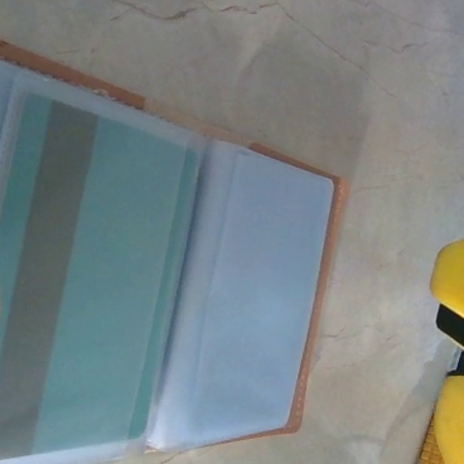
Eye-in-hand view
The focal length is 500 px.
### Say which of the holder near (266, 293) and the teal credit card near (109, 293) is closer to the gripper's fingertips.
the teal credit card

